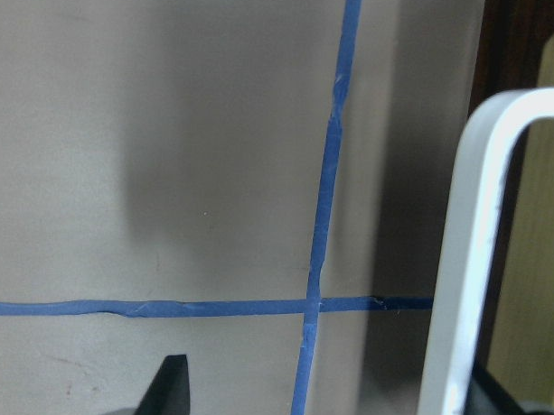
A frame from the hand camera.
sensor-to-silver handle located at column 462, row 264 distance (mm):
160
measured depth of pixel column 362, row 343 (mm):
303
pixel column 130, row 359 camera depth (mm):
261
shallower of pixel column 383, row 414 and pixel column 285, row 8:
pixel column 285, row 8
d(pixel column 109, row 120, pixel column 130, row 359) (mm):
146
